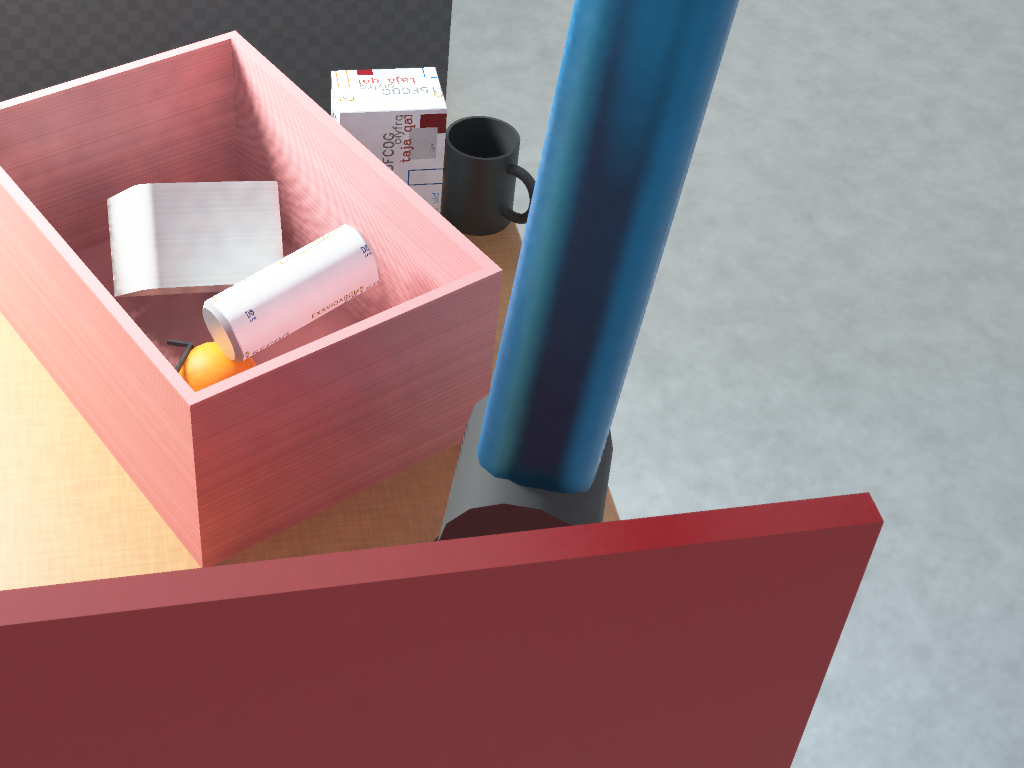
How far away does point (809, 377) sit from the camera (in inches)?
105.21

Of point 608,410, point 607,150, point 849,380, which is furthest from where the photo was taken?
point 849,380

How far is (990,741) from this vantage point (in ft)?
7.101

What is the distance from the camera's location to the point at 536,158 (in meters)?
3.064

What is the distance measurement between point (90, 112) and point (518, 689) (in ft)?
2.333

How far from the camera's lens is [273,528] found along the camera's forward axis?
1164 mm

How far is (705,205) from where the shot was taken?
3001mm

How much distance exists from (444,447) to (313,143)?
10.97 inches

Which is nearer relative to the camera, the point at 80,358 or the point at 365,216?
the point at 80,358

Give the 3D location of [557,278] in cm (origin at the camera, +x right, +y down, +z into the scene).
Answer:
(2.6, -5.9, 87.8)

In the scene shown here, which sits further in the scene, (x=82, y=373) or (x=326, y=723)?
(x=82, y=373)

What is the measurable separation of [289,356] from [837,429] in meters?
1.675

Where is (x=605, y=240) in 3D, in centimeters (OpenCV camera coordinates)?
(5.1, -7.8, 85.0)

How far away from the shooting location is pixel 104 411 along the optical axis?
1.185 m

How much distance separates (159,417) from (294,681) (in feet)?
1.202

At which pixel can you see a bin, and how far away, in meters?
(192,236), 1.216 meters

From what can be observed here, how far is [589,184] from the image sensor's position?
0.828 m

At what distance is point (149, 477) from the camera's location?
115.7 cm
